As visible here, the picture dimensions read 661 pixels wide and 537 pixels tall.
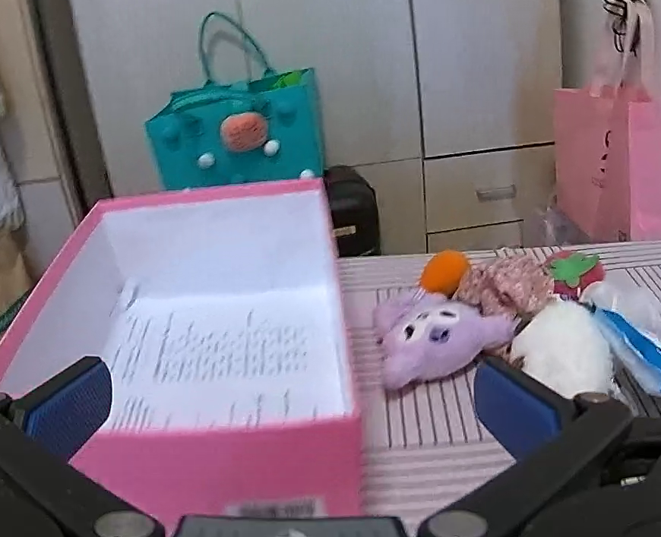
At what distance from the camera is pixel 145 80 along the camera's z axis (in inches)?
43.15

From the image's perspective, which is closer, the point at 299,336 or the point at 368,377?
the point at 368,377

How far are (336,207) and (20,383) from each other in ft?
2.592

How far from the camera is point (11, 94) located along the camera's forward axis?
46.17 inches

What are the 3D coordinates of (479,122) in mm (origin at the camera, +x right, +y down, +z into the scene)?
(337, -321, 1210)

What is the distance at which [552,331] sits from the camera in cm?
34.0

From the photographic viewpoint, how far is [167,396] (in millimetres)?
410

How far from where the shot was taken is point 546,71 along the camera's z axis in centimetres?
116.4

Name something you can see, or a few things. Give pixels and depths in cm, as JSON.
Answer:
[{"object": "pink box", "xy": [219, 460], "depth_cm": 24.3}, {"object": "printed sheet", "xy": [204, 354], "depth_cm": 45.4}, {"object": "strawberry", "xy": [573, 268], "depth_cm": 46.4}, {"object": "orange ball", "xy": [444, 272], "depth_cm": 48.4}, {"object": "purple plush", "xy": [432, 342], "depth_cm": 39.9}]

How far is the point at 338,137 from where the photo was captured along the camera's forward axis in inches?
47.19

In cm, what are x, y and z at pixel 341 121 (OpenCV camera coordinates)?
(2.6, -31.3, 118.2)

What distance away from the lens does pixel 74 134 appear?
4.174ft

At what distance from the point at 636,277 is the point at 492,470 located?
285mm

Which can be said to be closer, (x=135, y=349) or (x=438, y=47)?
(x=135, y=349)

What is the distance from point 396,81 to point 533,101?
0.327 m

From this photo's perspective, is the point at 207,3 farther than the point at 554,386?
Yes

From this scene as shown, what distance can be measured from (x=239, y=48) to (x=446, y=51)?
43.5 centimetres

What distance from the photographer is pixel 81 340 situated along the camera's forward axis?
41.5cm
